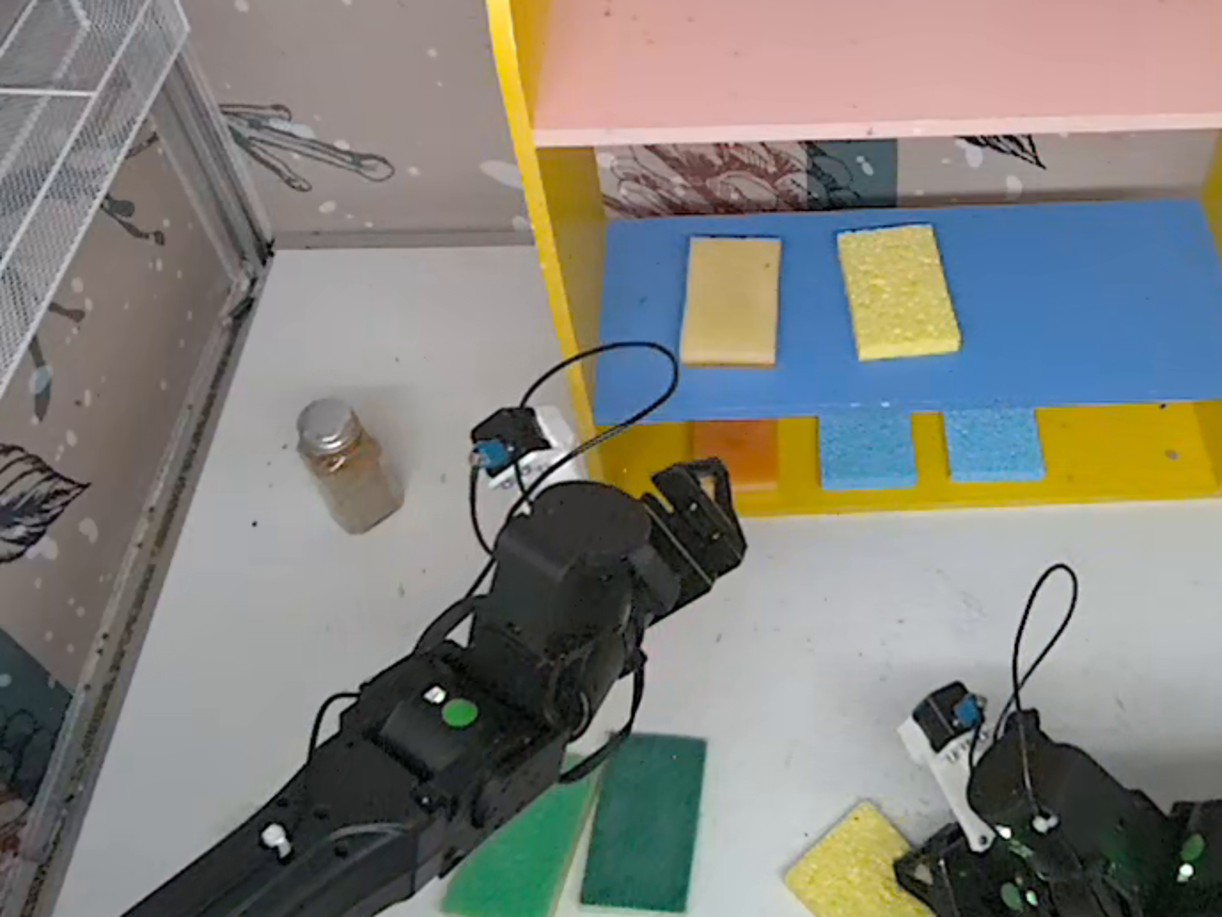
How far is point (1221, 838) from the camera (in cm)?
65.1
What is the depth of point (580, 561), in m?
0.579
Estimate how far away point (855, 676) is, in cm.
95.2
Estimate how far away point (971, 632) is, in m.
0.973
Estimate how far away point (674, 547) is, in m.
0.702
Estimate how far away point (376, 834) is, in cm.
52.0
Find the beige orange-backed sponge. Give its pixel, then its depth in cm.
(729, 316), 96.2 cm
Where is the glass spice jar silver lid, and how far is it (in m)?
(360, 485), 0.980 m
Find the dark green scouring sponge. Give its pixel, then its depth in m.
(648, 802), 0.869 m
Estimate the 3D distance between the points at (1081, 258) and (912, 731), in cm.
40.8
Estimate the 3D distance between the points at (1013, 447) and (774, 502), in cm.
20.0
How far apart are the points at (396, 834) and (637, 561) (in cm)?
15.2
